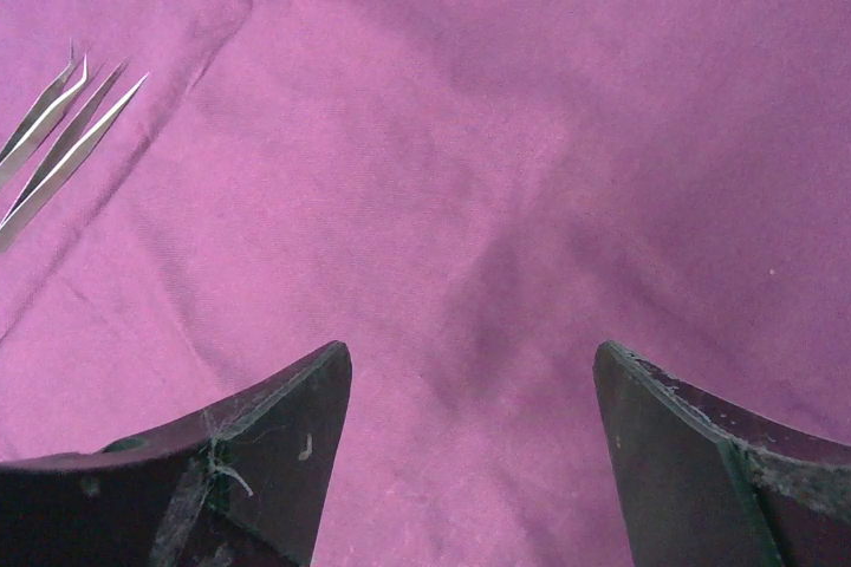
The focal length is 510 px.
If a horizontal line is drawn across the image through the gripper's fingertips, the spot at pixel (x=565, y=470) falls below it.
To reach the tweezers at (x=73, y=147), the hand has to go left.
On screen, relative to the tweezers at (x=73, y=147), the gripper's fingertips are lower.
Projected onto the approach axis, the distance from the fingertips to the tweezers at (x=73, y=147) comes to 15.3cm.
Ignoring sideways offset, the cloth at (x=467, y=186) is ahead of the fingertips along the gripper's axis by 10.3cm.
